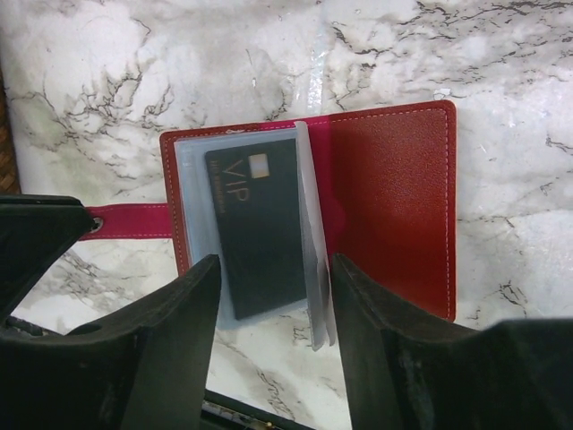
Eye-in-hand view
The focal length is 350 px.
Width of the grey VIP credit card please. (Unit: centimetres) Answer in JSON.
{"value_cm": 3.7}

How long do you think the grey VIP credit card is in centimetres? Answer in JSON.
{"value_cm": 7.8}

Depth reading at the red leather card holder in centimetres? Answer in JSON.
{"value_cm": 16.3}

How far is the grey VIP credit card at column 253, row 178 from the red leather card holder at column 385, row 160 in centimetres? Answer in JSON.
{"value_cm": 6.2}

Please tell me the depth of the grey VIP credit card as seen from the camera. (Unit: centimetres) Answer in JSON.
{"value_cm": 16.0}

